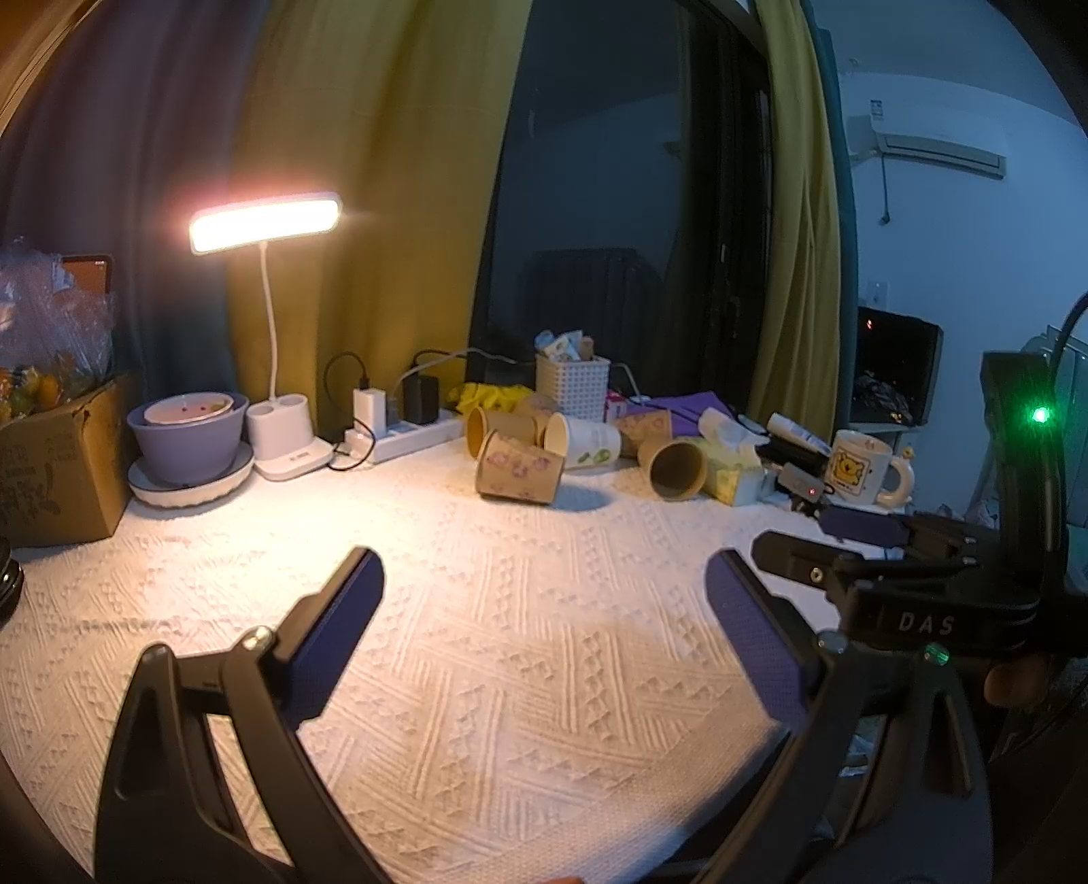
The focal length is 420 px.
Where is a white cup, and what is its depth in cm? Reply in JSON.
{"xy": [587, 443], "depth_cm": 51.2}
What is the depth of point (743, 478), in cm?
44.6
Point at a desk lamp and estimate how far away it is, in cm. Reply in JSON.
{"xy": [285, 443], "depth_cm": 45.4}
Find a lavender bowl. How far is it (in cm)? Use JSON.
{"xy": [194, 452], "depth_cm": 32.6}
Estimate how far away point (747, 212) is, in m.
1.008
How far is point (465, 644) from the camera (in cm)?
24.8
